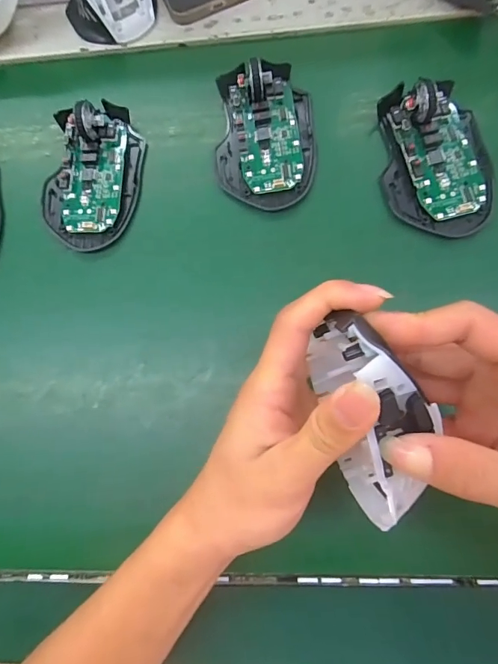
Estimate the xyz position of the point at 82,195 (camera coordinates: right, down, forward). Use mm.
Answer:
(-125, -103, 317)

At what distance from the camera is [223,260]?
309 millimetres

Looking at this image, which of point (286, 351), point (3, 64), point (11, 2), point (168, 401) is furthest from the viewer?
point (3, 64)

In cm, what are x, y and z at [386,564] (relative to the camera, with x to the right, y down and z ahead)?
(12.8, 21.5, 39.1)

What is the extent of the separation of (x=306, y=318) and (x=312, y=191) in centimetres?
15.7

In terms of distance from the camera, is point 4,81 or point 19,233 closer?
point 19,233

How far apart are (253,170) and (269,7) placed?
149 mm

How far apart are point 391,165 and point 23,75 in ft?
1.091

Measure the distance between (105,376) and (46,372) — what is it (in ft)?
0.142

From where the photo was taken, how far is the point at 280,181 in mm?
305

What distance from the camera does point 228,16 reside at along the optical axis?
343mm

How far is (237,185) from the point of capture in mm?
313

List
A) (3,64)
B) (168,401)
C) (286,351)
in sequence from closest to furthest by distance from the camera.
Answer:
(286,351) < (168,401) < (3,64)

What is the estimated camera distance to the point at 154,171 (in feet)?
1.068

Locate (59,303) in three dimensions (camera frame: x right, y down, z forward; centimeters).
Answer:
(-14.1, -2.1, 31.3)

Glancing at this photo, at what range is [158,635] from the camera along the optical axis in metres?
0.216

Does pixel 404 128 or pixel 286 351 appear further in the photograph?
pixel 404 128

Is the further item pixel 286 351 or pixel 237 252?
pixel 237 252

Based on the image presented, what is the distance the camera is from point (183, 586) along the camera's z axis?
0.673 feet

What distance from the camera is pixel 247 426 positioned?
0.638ft

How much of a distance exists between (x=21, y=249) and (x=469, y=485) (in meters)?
0.328

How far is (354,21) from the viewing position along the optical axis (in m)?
0.334

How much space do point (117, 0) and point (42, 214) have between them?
0.188m
